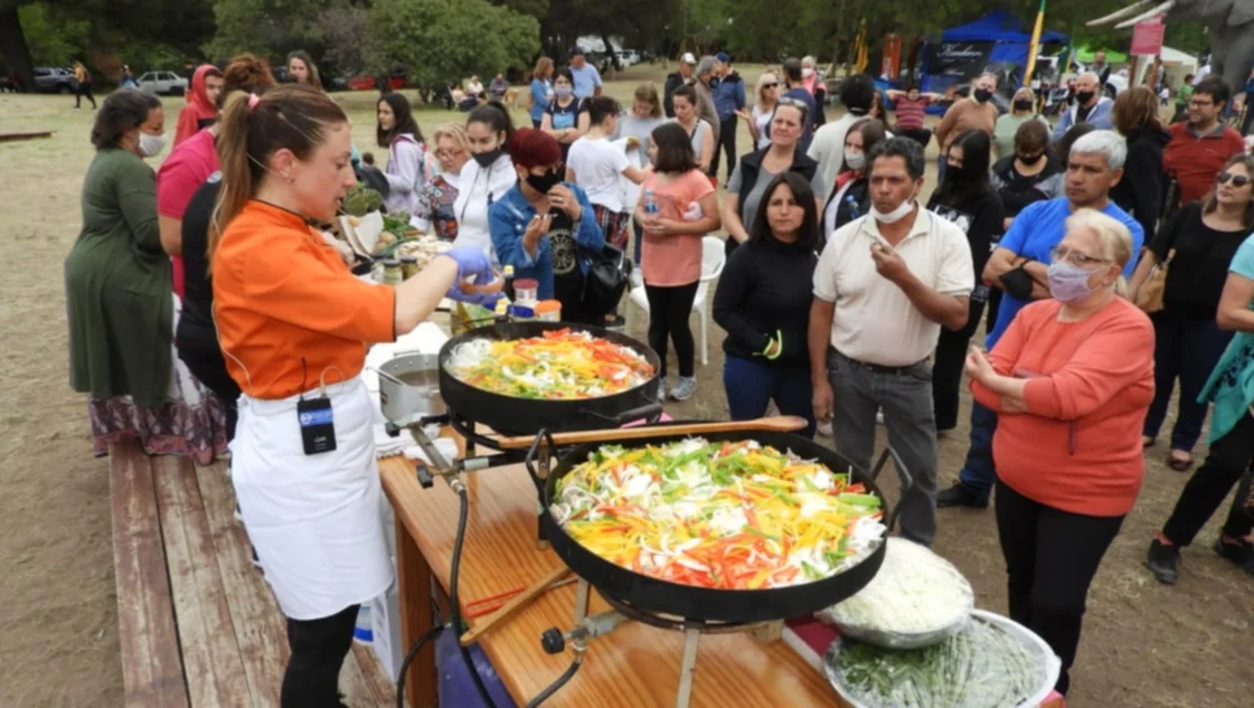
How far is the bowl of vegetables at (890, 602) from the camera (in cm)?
170.9
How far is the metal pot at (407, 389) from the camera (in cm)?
281.2
